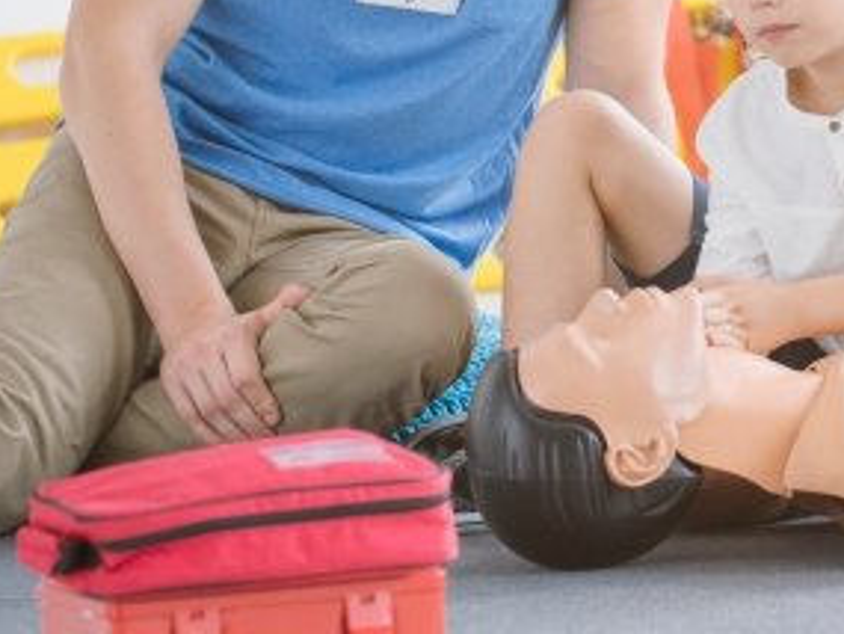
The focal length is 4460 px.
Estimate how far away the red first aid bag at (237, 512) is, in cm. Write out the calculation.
Edges: (17, 534), (450, 490)
Actual size ≈ 26.7 cm
Apparent size = √((450 − 17)² + (534 − 490)²) = 435 px
Depth = focal length × actual size / apparent size = 4460 × 26.7 / 435 = 273.8 cm
